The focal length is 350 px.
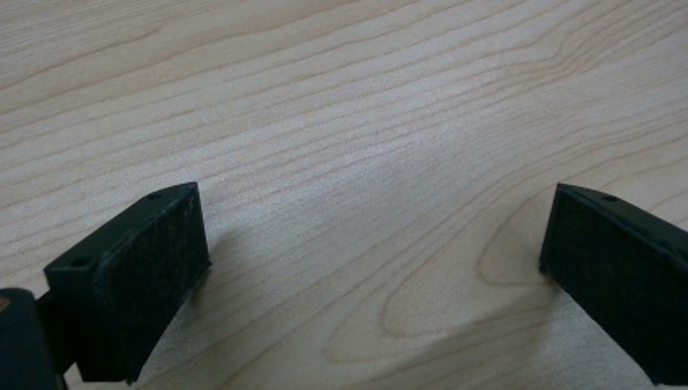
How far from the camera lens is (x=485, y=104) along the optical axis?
11.6cm

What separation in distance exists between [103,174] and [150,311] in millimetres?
64

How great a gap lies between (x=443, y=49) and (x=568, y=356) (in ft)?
0.336

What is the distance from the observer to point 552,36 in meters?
0.129

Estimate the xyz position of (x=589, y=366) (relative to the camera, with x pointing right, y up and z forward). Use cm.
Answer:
(6.0, -4.2, 8.4)

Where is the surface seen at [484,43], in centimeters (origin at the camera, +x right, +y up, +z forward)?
(5.2, 5.5, 12.8)

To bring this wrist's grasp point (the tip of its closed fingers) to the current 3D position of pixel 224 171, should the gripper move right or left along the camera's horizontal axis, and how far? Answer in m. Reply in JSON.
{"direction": "left", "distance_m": 0.046}

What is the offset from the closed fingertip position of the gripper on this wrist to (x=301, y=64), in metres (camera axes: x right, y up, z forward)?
(-0.025, 0.052, 0.011)

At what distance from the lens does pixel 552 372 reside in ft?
0.275

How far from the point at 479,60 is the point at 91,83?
0.135m

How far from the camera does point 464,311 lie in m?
0.090

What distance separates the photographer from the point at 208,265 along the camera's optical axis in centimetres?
9.2

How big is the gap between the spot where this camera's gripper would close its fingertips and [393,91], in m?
0.042

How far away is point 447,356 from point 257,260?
0.177 feet

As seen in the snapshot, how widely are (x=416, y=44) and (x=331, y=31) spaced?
31mm

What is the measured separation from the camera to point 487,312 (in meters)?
0.090

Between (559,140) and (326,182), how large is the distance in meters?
0.075

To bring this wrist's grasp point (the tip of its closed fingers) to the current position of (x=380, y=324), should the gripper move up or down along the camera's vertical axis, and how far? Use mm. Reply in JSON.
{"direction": "down", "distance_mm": 26}

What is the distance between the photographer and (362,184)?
0.104 m

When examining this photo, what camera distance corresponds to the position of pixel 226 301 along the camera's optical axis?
0.296ft

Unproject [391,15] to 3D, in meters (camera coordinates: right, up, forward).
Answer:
(0.019, 0.068, 0.134)

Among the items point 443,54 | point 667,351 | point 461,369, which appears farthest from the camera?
point 443,54

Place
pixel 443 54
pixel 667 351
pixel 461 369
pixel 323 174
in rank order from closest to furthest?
pixel 667 351
pixel 461 369
pixel 323 174
pixel 443 54

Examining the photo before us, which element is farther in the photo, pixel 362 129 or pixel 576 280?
pixel 362 129

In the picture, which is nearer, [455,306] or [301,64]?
[455,306]

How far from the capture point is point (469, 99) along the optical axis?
0.117 m

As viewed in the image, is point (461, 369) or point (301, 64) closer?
point (461, 369)
